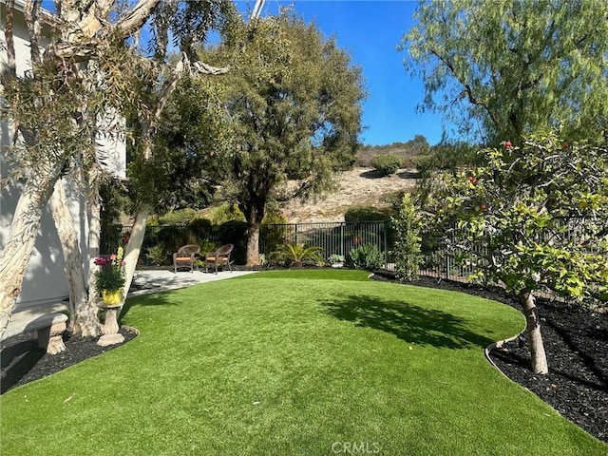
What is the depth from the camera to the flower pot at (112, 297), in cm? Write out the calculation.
Opposite edges: (101, 297), (122, 297)
True size across the line of sight: about 29.5 cm
Size in the image = 122 - 101 = 21 px
Focal length: about 380 px
Depth = focal length * true size / size in the image = 380 * 29.5 / 21 = 533.8 cm
